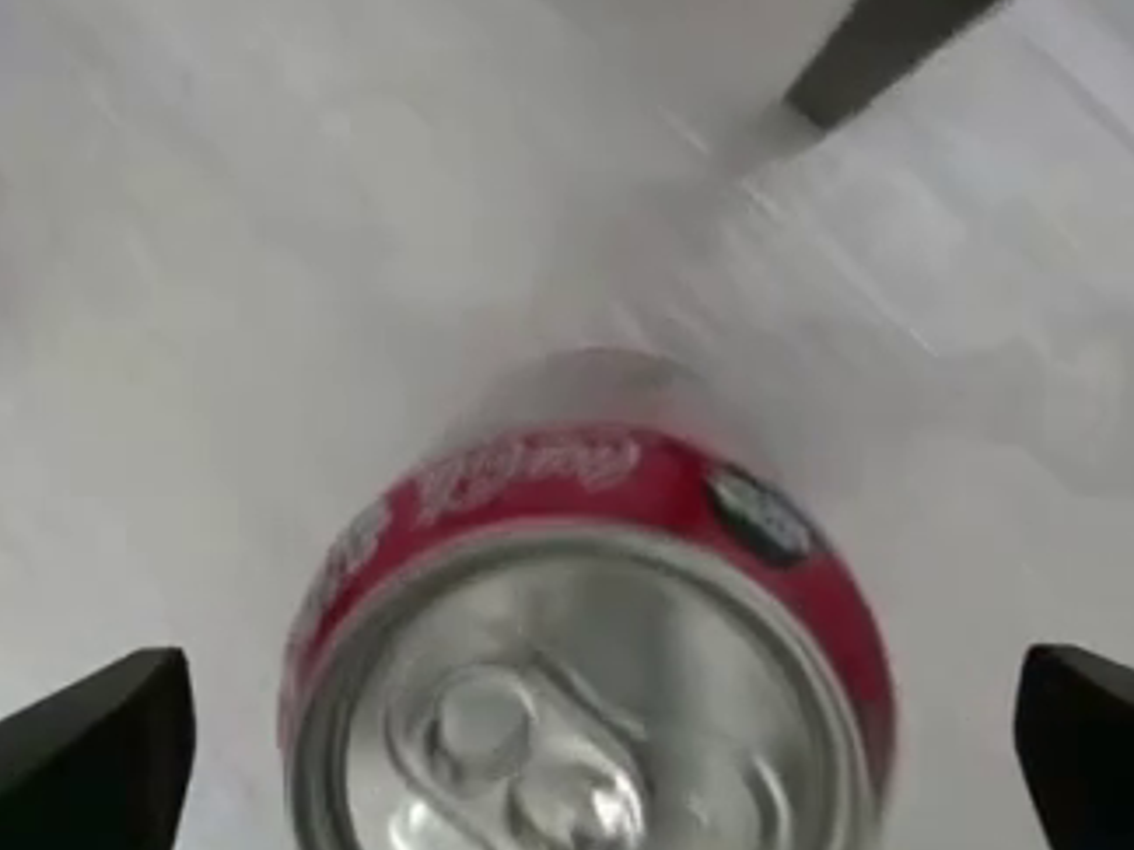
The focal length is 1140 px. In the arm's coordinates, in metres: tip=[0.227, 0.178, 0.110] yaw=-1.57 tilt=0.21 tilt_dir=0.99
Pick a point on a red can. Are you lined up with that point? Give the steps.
Red can: pixel (589, 760)
Where the gripper would land: (625, 695)
Gap right in the picture ≈ -0.003 m
Gap up in the picture ≈ -0.005 m
Picture right, in the arm's axes = (cos(yaw), sin(yaw)) = (cos(-1.57), sin(-1.57)) = (0.001, -1.000)
Picture up, in the arm's axes = (-sin(yaw), cos(yaw)) = (1.000, 0.001)
Move = gap right * picture right + gap up * picture up = -0.003 * (0.001, -1.000) + (-0.005) * (1.000, 0.001) = (-0.005, 0.003) m
New position = tip + move = (0.227, 0.178) + (-0.005, 0.003) = (0.222, 0.181) m
Distance to move = sqrt((-0.005)^2 + 0.003^2) = 0.006 m
Lined up (within 0.02 m)? 0.006 < 0.02, so yes
